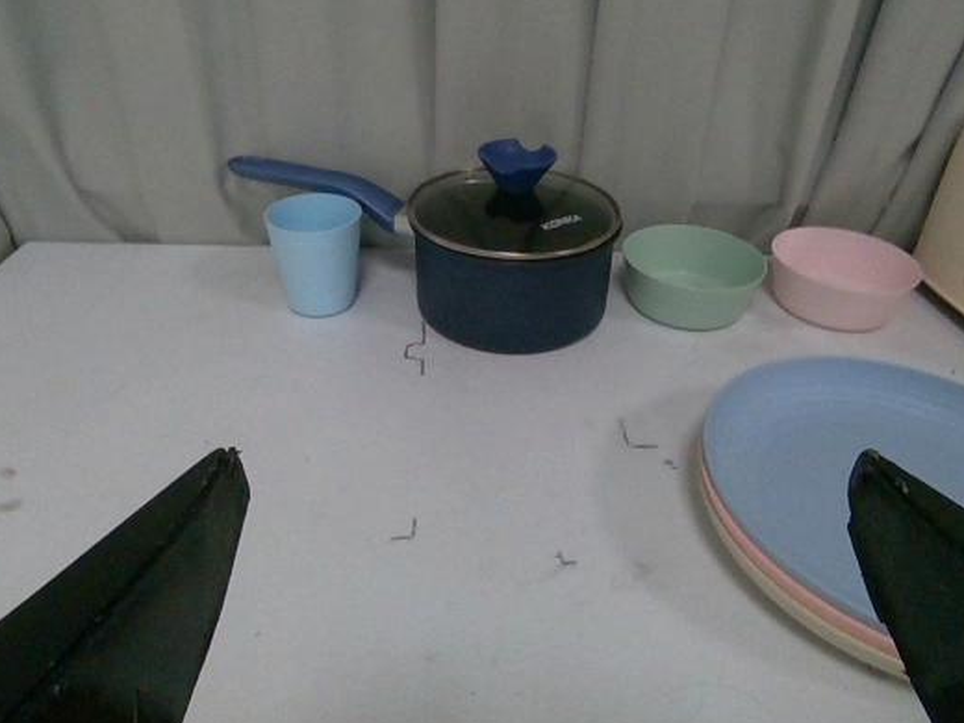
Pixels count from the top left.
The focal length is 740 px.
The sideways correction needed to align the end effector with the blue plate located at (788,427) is 20cm to the right.
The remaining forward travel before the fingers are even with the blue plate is 30cm.
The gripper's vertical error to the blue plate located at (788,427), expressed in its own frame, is 24cm down.
